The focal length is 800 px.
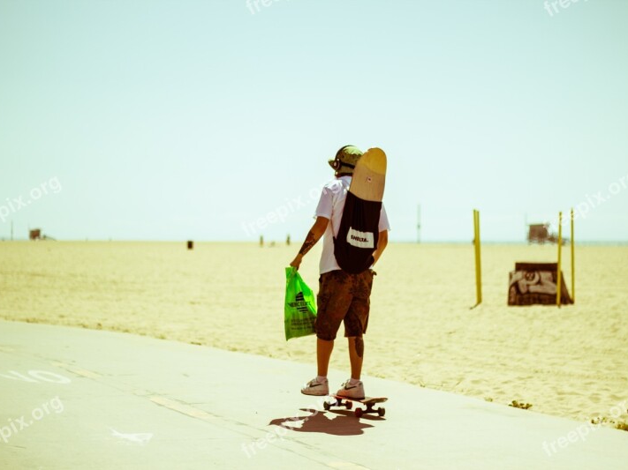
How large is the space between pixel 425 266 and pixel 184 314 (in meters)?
26.8

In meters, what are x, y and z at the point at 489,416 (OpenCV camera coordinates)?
(1.43, 1.48, 6.51)

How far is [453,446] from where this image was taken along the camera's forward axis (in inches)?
214

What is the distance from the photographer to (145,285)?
27019mm

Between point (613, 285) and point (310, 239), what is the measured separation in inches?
887

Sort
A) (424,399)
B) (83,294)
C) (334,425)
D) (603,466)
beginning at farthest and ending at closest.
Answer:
(83,294) > (424,399) > (334,425) > (603,466)

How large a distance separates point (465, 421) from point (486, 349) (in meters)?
6.51

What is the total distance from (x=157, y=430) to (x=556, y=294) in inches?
600

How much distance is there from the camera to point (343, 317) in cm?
654

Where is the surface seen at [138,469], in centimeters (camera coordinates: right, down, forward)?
(-105, 141, 478)

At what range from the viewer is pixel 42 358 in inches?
367

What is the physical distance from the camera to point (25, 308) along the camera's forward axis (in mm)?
18129

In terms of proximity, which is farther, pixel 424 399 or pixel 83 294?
pixel 83 294

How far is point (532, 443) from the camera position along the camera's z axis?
5.58 m

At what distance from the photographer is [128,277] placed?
30.9 metres

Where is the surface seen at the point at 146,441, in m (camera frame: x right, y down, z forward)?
(-1.15, 1.41, 5.47)

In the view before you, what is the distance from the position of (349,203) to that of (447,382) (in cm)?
379

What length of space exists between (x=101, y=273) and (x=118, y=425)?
90.9 feet

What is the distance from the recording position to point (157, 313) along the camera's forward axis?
57.8 ft

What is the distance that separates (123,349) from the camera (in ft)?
33.6

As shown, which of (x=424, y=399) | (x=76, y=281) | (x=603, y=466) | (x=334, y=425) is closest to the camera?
(x=603, y=466)

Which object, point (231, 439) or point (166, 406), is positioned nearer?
point (231, 439)
